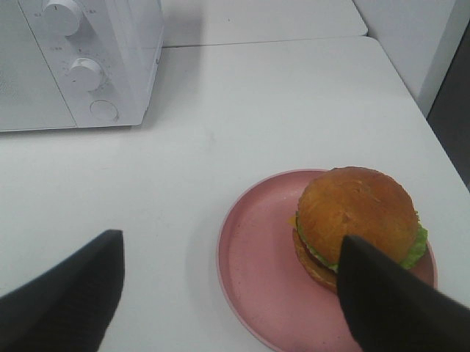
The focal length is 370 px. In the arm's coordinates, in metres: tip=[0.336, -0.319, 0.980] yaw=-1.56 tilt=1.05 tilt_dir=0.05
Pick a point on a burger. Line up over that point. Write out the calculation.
Burger: pixel (356, 215)
Where the gripper would land: below the picture
Gap right in the picture ≈ 0.095 m
Gap up in the picture ≈ 0.105 m
Picture right, in the arm's axes = (cos(yaw), sin(yaw)) = (cos(-1.56), sin(-1.56)) = (0.011, -1.000)
Picture up, in the arm's axes = (-sin(yaw), cos(yaw)) = (1.000, 0.011)
Move = gap right × picture right + gap up × picture up = 0.095 × (0.011, -1.000) + 0.105 × (1.000, 0.011) = (0.106, -0.094) m
Goal = tip + move = (0.336, -0.319) + (0.106, -0.094) = (0.442, -0.413) m
Distance to move = √(0.106² + (-0.094)²) = 0.142 m
Lined up before moving (within 0.02 m)? 0.142 ≥ 0.02, so no
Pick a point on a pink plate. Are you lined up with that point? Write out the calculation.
Pink plate: pixel (257, 265)
Where the gripper would land: below the picture
Gap right in the picture ≈ 0.015 m
Gap up in the picture ≈ 0.105 m
Picture right, in the arm's axes = (cos(yaw), sin(yaw)) = (cos(-1.56), sin(-1.56)) = (0.011, -1.000)
Picture up, in the arm's axes = (-sin(yaw), cos(yaw)) = (1.000, 0.011)
Move = gap right × picture right + gap up × picture up = 0.015 × (0.011, -1.000) + 0.105 × (1.000, 0.011) = (0.105, -0.014) m
Goal = tip + move = (0.336, -0.319) + (0.105, -0.014) = (0.441, -0.333) m
Distance to move = √(0.105² + (-0.014)²) = 0.106 m
Lined up (within 0.02 m)? 0.106 ≥ 0.02, so no
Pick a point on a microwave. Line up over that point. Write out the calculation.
Microwave: pixel (81, 59)
Where the gripper would land: below the picture
Gap right in the picture ≈ -0.187 m
Gap up in the picture ≈ 0.327 m
Picture right, in the arm's axes = (cos(yaw), sin(yaw)) = (cos(-1.56), sin(-1.56)) = (0.011, -1.000)
Picture up, in the arm's axes = (-sin(yaw), cos(yaw)) = (1.000, 0.011)
Move = gap right × picture right + gap up × picture up = -0.187 × (0.011, -1.000) + 0.327 × (1.000, 0.011) = (0.325, 0.191) m
Goal = tip + move = (0.336, -0.319) + (0.325, 0.191) = (0.661, -0.128) m
Distance to move = √(0.325² + 0.191²) = 0.377 m
Lined up before moving (within 0.02 m)? 0.377 ≥ 0.02, so no
